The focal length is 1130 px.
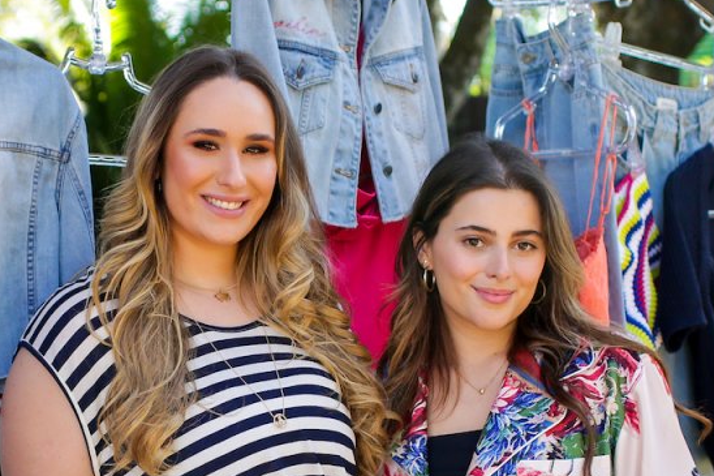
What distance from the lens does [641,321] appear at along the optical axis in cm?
300

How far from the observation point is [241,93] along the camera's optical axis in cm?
230

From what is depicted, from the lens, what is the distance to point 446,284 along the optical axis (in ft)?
7.86

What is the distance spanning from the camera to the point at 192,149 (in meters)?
2.24

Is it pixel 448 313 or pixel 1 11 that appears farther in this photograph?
pixel 1 11

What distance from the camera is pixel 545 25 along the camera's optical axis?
329 cm

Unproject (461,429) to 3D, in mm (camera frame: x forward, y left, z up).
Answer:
(2297, -214, -390)

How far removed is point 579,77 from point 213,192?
4.27 feet

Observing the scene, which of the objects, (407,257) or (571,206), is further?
(571,206)

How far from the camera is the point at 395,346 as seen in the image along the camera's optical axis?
8.18ft

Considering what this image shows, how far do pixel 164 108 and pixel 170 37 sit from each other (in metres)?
4.59

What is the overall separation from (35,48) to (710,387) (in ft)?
15.2

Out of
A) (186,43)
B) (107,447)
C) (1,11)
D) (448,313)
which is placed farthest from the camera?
(1,11)

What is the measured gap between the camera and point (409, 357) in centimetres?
246

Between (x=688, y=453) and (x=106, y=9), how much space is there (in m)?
1.78

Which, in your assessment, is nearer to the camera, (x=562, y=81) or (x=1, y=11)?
(x=562, y=81)

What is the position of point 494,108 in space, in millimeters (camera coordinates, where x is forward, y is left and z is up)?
(3452, -417, 391)

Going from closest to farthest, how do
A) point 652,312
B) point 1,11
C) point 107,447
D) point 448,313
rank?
1. point 107,447
2. point 448,313
3. point 652,312
4. point 1,11

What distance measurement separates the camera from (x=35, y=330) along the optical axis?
2119 millimetres

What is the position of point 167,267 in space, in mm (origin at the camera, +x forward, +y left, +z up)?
(2241, 376, -60)

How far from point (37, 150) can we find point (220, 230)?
0.66 metres

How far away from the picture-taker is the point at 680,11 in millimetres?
4927

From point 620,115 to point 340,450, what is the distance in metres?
1.41
